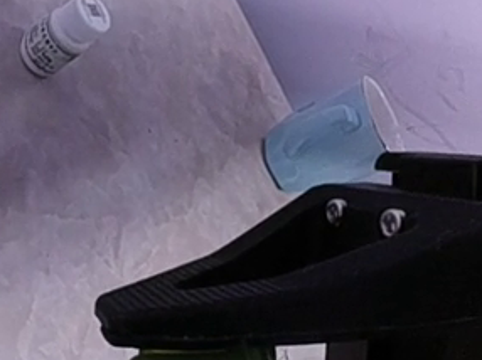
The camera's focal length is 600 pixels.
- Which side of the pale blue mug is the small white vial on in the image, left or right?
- left
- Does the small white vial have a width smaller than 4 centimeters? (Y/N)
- Y
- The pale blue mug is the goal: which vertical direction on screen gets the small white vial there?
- down
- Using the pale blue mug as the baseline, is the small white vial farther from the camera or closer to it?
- closer
